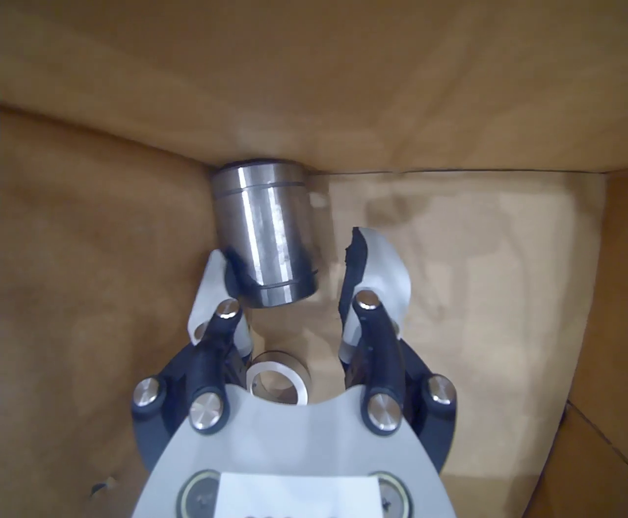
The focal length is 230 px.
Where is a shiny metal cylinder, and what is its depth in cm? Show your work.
Location: (262, 236)
Edge pixels: (256, 160), (274, 306)
Span in pixels = sqrt((274 - 256)**2 + (306 - 160)**2) = 147 px
Physical span ~ 6.7 cm
Distance = focal length * physical span / span in pixels = 230 * 6.7 / 147 = 10.5 cm
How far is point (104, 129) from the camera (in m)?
0.070
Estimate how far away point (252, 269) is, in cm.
10.8
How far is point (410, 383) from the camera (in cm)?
6.9
